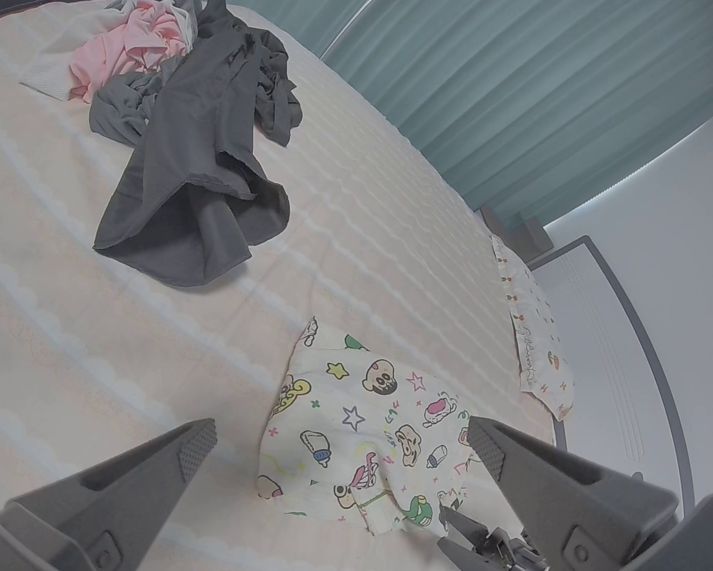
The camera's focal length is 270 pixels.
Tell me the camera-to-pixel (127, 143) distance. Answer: about 0.227 meters
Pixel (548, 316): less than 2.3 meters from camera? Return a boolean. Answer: true
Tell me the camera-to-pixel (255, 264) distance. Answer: about 0.291 meters
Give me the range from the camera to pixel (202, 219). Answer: about 0.222 meters
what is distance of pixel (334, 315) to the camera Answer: about 0.337 meters
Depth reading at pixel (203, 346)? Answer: about 0.213 meters
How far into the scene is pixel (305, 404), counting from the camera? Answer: about 0.216 meters
